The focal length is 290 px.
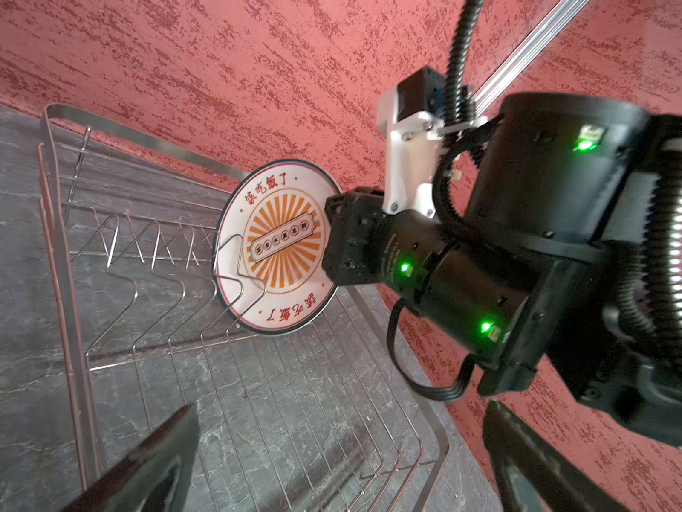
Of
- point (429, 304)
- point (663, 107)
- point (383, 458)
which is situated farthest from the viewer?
point (663, 107)

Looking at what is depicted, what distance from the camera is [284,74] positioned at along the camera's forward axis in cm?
47.5

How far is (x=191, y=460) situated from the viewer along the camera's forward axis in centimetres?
9.1

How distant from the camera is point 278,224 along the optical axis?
0.327m

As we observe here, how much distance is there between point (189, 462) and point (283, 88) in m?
0.521

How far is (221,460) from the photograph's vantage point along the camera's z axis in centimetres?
26.2

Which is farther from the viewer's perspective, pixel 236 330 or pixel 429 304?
pixel 236 330

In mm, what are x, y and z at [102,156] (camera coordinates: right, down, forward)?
(-312, -122, 373)

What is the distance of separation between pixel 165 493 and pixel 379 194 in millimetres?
188

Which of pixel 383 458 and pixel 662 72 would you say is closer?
pixel 383 458

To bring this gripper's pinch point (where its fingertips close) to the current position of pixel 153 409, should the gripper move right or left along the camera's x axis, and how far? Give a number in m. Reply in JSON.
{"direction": "left", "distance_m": 0.162}

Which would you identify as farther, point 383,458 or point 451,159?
point 383,458

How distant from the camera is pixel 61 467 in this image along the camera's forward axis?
7.59 inches

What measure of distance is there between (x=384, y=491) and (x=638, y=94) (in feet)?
2.657

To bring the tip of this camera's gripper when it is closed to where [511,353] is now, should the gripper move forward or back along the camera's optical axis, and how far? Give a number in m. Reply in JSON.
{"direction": "forward", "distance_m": 0.042}

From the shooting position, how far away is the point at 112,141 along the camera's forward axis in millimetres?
433

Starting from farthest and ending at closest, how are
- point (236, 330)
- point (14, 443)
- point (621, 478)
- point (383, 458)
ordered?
point (621, 478) > point (383, 458) > point (236, 330) > point (14, 443)

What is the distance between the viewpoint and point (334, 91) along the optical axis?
1.770 feet

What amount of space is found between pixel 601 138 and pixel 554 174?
0.058 ft

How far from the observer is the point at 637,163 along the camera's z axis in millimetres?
111

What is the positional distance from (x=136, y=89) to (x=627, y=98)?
883 millimetres

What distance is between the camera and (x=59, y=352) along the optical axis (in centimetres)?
23.0

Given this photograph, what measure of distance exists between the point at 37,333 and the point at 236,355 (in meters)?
0.171

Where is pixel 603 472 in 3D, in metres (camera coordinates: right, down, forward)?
(0.470, 0.361, 0.515)

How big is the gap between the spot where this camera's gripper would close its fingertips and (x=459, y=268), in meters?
0.096

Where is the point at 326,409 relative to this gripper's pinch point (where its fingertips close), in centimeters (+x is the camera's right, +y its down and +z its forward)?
(-1.9, 14.1, 29.1)

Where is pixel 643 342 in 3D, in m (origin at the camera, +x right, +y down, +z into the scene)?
(0.127, 0.034, 0.121)
